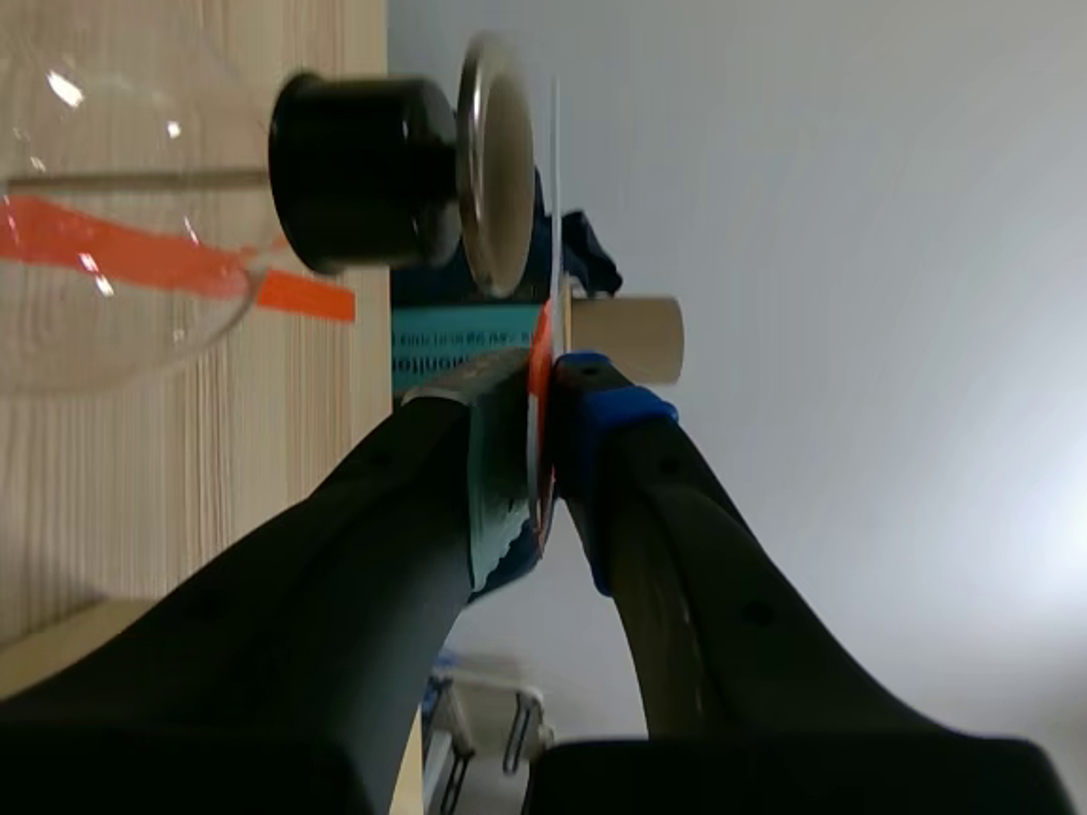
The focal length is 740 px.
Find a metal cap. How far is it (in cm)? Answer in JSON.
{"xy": [494, 106], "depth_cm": 13.3}
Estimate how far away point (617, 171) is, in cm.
98.6
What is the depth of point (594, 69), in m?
0.89
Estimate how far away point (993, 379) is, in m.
1.24
